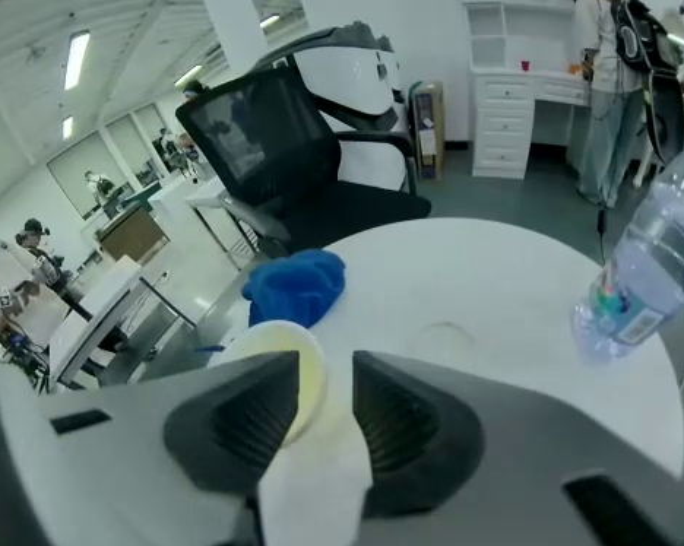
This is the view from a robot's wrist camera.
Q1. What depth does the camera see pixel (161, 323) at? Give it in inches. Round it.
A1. 39

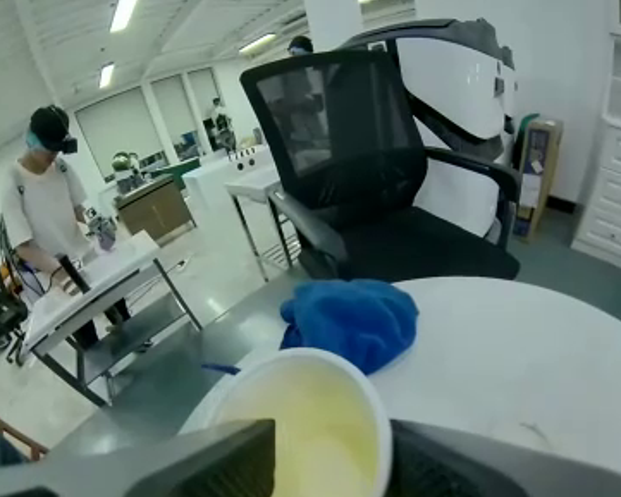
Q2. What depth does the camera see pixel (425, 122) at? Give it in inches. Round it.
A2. 31

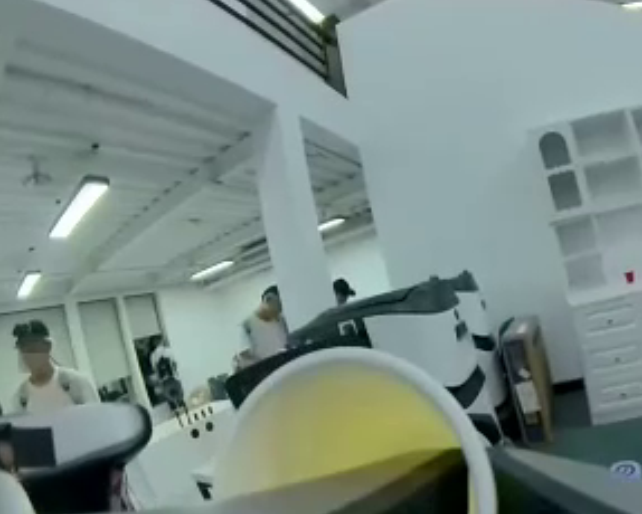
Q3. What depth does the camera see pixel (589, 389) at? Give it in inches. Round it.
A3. 51

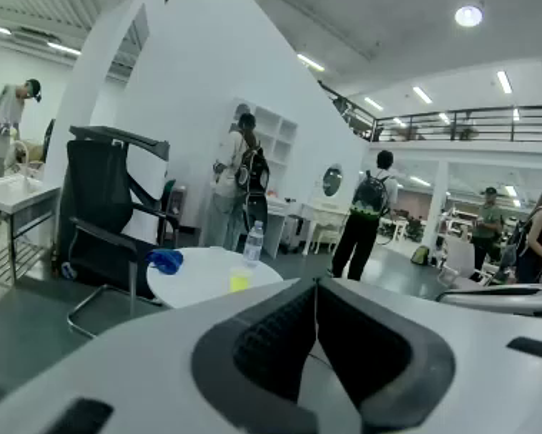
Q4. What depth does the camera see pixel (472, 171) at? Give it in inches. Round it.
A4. 141

